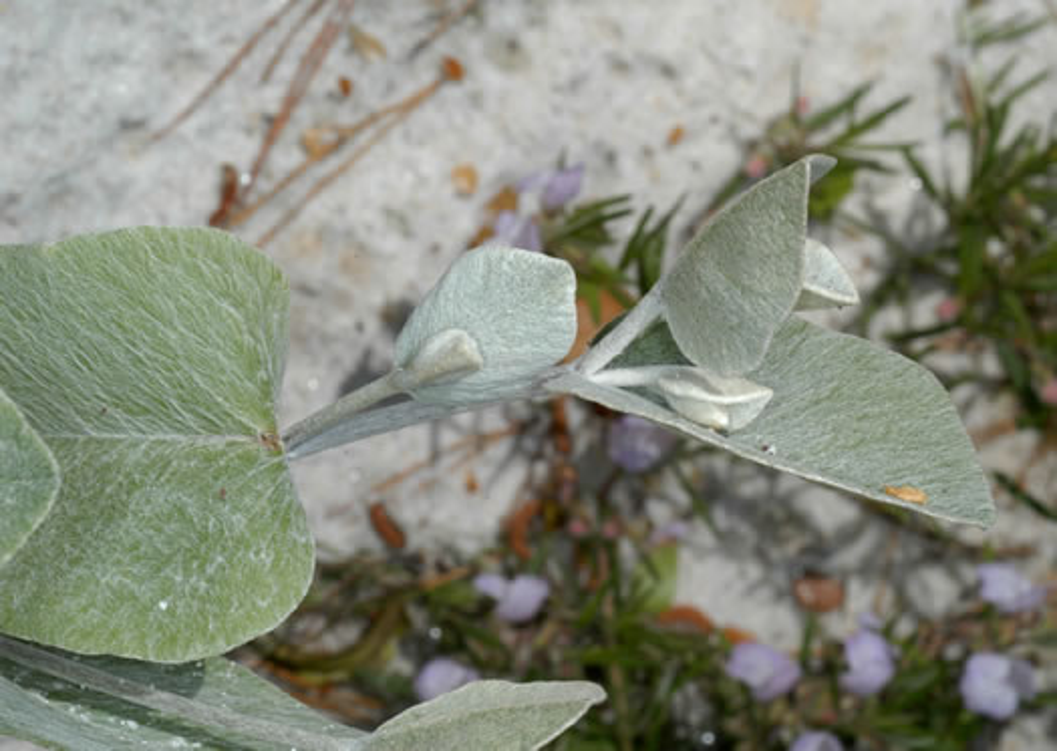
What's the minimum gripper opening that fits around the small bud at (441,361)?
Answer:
0.6 centimetres
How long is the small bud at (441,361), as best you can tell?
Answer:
1.1 centimetres
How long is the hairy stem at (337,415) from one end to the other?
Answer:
1.7 centimetres
